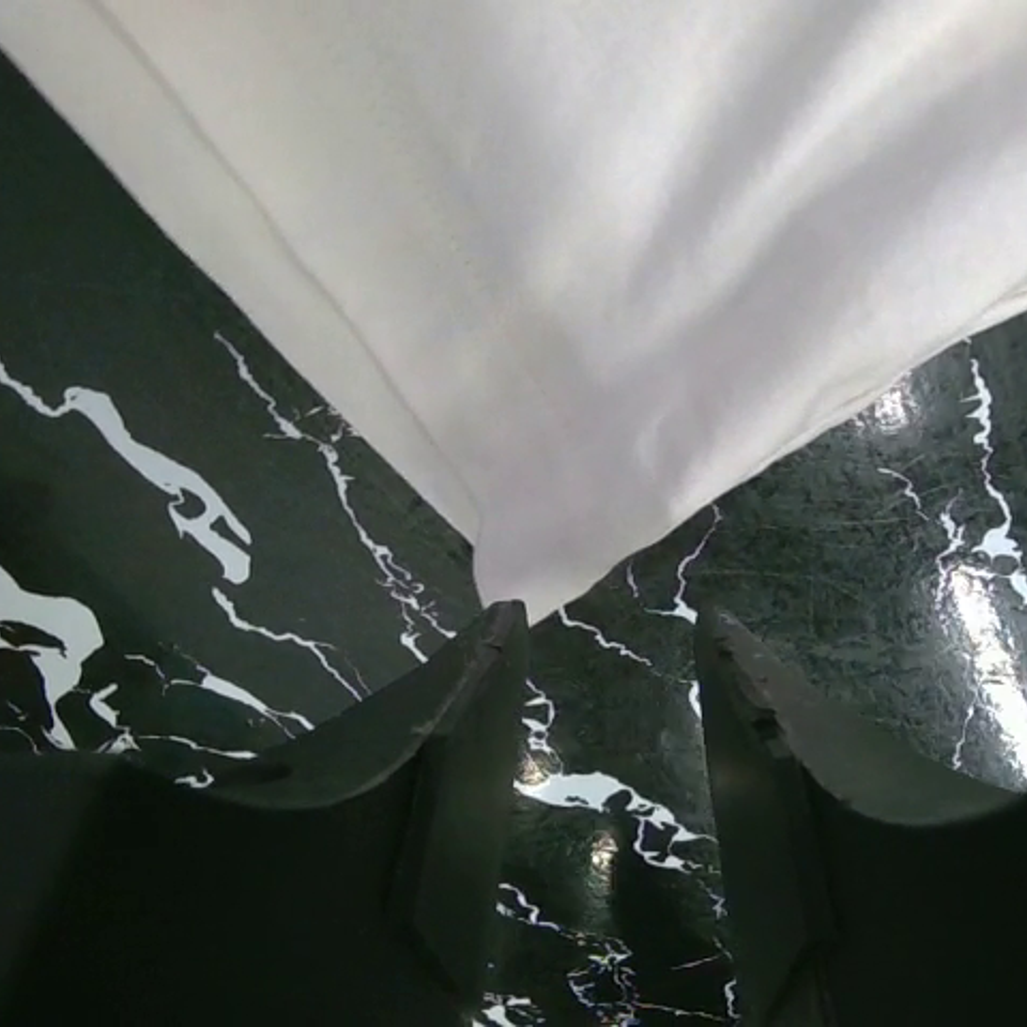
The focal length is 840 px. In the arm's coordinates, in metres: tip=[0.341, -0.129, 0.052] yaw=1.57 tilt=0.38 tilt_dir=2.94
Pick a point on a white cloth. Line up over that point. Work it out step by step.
White cloth: at (591, 251)
Where the gripper would land: (603, 564)
Offset right in the image ≈ -0.002 m
Offset up in the image ≈ 0.058 m
Image right, in the arm's axes = (cos(yaw), sin(yaw)) = (cos(1.57), sin(1.57)) = (0.001, 1.000)
Image up, in the arm's axes = (-sin(yaw), cos(yaw)) = (-1.000, 0.001)
Move = offset right × image right + offset up × image up = -0.002 × (0.001, 1.000) + 0.058 × (-1.000, 0.001) = (-0.058, -0.002) m
Target = tip + move = (0.341, -0.129) + (-0.058, -0.002) = (0.283, -0.131) m
Distance to move = √((-0.058)² + (-0.002)²) = 0.058 m
Lined up before the move (within 0.02 m)? 0.058 ≥ 0.02, so no
